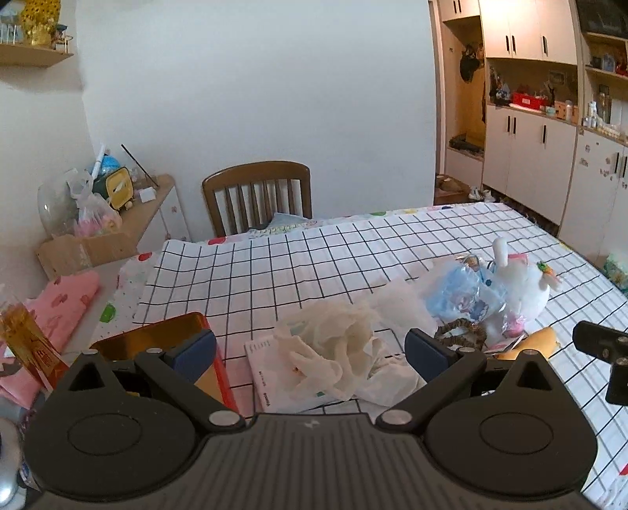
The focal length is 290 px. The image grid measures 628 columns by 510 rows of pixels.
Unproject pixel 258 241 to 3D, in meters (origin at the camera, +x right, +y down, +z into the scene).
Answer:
(-0.113, -0.043, 0.630)

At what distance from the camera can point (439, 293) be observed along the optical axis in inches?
16.09

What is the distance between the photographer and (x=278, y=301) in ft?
1.527

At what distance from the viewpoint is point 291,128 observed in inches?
46.29

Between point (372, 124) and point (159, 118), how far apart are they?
949 mm

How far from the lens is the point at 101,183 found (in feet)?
2.554

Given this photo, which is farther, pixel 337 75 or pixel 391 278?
pixel 337 75

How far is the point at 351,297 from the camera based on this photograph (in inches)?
17.95

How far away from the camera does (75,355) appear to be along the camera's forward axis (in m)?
0.370

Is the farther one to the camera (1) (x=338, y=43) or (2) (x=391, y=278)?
(1) (x=338, y=43)

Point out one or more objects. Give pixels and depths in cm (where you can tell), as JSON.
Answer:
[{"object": "red tin box", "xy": [165, 341], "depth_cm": 36.0}, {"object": "amber bottle", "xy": [28, 349]}, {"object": "crumpled cream mesh cloth", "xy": [338, 345]}, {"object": "white booklet", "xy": [271, 381], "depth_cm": 31.2}, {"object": "yellow plush duck", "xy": [530, 345]}, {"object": "white plush rabbit", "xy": [518, 290], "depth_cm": 33.0}]

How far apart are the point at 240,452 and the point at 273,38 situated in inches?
52.13

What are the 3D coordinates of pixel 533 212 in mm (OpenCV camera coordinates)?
(1913, -426, 1970)

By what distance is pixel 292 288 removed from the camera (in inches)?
19.32

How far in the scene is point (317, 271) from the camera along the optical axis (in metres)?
0.526

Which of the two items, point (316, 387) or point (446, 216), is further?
point (446, 216)

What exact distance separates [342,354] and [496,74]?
293.7cm

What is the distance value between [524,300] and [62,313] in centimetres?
81.5
